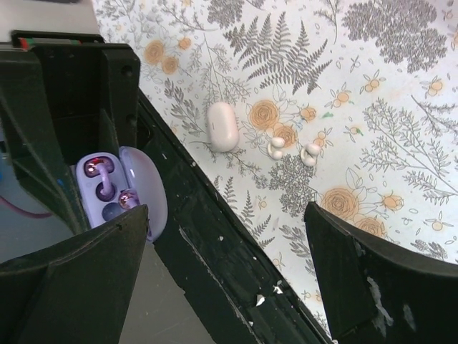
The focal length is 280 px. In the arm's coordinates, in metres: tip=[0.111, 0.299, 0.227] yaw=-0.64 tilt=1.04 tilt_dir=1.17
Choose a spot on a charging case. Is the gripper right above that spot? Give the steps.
Charging case: at (142, 173)
Spot straight below the gripper: (294, 209)
Gap right in the picture ≈ -0.053 m
Gap up in the picture ≈ 0.022 m
Picture right, in the arm's axes = (cos(yaw), sin(yaw)) = (cos(-0.64), sin(-0.64)) = (0.802, -0.597)
Picture up, in the arm's axes = (-sin(yaw), cos(yaw)) = (0.597, 0.802)
Move = gap right × picture right + gap up × picture up = -0.053 × (0.802, -0.597) + 0.022 × (0.597, 0.802) = (-0.029, 0.049) m
New position = tip + move = (0.111, 0.299) + (-0.029, 0.049) = (0.082, 0.348) m
Distance to move = √((-0.029)² + 0.049²) = 0.057 m
Lined up (within 0.02 m)? 0.057 ≥ 0.02, so no
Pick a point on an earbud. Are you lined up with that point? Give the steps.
Earbud: at (275, 145)
Spot straight below the gripper: (294, 209)
Gap right in the picture ≈ -0.018 m
Gap up in the picture ≈ 0.079 m
Picture right, in the arm's axes = (cos(yaw), sin(yaw)) = (cos(-0.64), sin(-0.64)) = (0.802, -0.597)
Picture up, in the arm's axes = (-sin(yaw), cos(yaw)) = (0.597, 0.802)
Move = gap right × picture right + gap up × picture up = -0.018 × (0.802, -0.597) + 0.079 × (0.597, 0.802) = (0.033, 0.074) m
New position = tip + move = (0.111, 0.299) + (0.033, 0.074) = (0.144, 0.373) m
Distance to move = √(0.033² + 0.074²) = 0.081 m
Lined up (within 0.02 m)? 0.081 ≥ 0.02, so no
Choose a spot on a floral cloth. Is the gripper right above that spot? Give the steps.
Floral cloth: at (353, 78)
Spot straight below the gripper: (294, 209)
Gap right in the picture ≈ 0.076 m
Gap up in the picture ≈ 0.155 m
Picture right, in the arm's axes = (cos(yaw), sin(yaw)) = (cos(-0.64), sin(-0.64)) = (0.802, -0.597)
Picture up, in the arm's axes = (-sin(yaw), cos(yaw)) = (0.597, 0.802)
Move = gap right × picture right + gap up × picture up = 0.076 × (0.802, -0.597) + 0.155 × (0.597, 0.802) = (0.153, 0.079) m
New position = tip + move = (0.111, 0.299) + (0.153, 0.079) = (0.264, 0.378) m
Distance to move = √(0.153² + 0.079²) = 0.172 m
Lined up (within 0.02 m)? 0.172 ≥ 0.02, so no
